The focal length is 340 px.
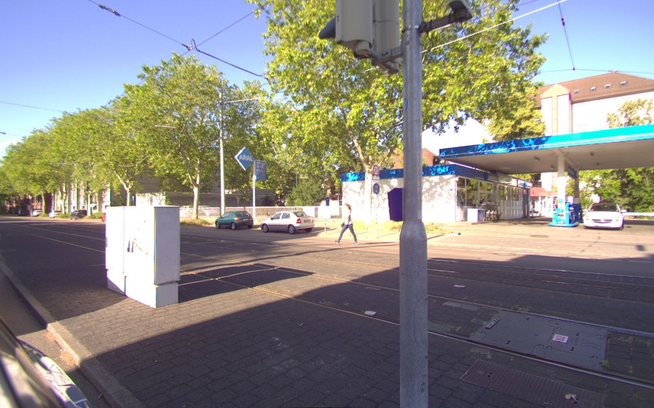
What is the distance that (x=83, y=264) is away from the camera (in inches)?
339

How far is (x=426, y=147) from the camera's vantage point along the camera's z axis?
6.34ft

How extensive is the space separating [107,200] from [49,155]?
1138 centimetres

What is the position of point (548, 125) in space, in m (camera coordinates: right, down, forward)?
(33.45, -11.11, 50.07)

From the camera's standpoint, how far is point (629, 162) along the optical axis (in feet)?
85.6

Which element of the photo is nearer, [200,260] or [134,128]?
[200,260]

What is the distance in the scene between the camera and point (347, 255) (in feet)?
32.0

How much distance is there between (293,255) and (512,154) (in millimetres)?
18215

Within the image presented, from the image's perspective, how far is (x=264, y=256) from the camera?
31.6 ft

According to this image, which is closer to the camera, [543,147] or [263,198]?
[543,147]

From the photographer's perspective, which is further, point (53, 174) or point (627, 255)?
point (53, 174)

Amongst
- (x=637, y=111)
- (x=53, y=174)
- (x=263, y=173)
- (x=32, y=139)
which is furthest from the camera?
(x=53, y=174)

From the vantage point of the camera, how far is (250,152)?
32.8 metres

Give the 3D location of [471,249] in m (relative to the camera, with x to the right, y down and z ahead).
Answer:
(5.68, 1.70, 12.90)

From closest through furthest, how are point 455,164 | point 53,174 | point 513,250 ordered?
point 513,250 < point 455,164 < point 53,174

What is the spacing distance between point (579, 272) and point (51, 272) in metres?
11.3

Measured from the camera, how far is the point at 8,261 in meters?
9.67

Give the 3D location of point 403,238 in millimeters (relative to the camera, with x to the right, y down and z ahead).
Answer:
(4086, 1750, 17025)

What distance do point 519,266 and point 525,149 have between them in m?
14.7

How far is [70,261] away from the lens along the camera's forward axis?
940 cm

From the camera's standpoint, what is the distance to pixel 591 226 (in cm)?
1889

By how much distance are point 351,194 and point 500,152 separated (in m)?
11.6

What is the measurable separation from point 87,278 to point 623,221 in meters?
23.7
